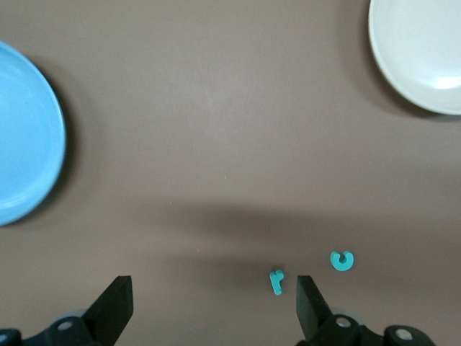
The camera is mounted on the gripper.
The off-center distance of the blue plate located at x=32, y=129 from the gripper centerline is 210 mm left.
The forward offset of the blue plate located at x=32, y=129 from the gripper's fingertips along the tool axis is 149 mm.
